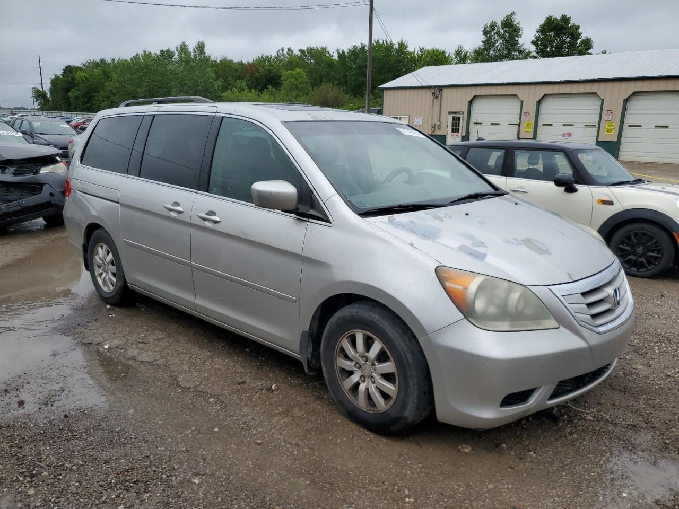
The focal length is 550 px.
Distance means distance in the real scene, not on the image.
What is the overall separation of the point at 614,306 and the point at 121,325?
3.79 m

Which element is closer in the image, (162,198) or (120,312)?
(162,198)

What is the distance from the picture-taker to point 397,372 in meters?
2.78

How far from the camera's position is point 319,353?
10.9 feet

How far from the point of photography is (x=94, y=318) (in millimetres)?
4871

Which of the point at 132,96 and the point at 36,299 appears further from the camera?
the point at 132,96

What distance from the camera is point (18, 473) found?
107 inches

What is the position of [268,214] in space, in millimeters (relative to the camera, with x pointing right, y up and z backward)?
(-438, 246, -3385)

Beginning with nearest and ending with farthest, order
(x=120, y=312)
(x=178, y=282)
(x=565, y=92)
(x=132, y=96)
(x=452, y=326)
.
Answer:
(x=452, y=326) < (x=178, y=282) < (x=120, y=312) < (x=565, y=92) < (x=132, y=96)

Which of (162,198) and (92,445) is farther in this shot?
(162,198)

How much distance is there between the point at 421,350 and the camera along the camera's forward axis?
2711 millimetres

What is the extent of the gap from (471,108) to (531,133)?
371cm

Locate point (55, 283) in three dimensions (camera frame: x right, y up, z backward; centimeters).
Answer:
(-305, -32, -594)

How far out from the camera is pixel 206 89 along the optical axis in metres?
63.3

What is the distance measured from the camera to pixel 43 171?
8602 millimetres

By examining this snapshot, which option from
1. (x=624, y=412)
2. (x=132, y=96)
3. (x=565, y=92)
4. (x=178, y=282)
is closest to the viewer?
(x=624, y=412)

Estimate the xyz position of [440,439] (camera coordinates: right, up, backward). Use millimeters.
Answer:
(551, -1017, -3027)

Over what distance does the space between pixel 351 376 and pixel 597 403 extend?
1562 millimetres

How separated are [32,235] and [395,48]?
67413mm

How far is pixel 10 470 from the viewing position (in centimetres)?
273

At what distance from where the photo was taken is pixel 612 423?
3.16 metres

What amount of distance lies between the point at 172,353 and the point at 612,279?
3.04 metres

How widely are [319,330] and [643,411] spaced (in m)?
2.00
